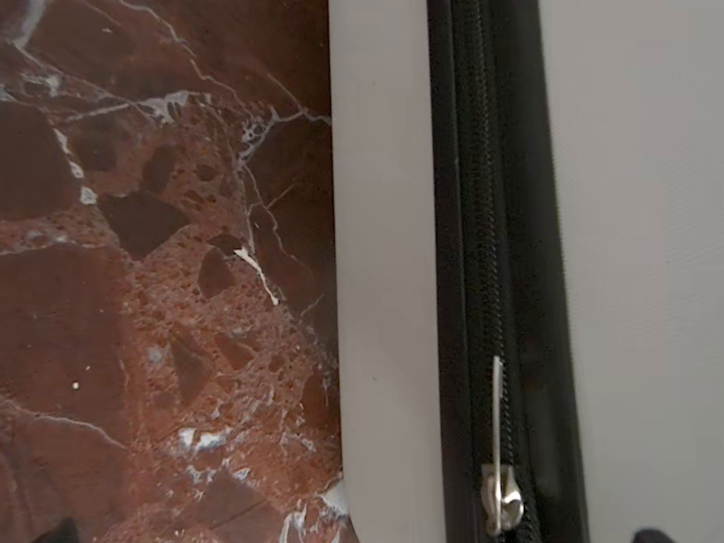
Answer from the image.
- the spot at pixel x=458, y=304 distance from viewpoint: 161 mm
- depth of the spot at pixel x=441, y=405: 171 mm
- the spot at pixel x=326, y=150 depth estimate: 271 mm
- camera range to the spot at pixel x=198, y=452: 223 mm
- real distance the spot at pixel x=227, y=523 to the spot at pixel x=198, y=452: 27 mm
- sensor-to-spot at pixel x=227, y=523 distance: 225 mm
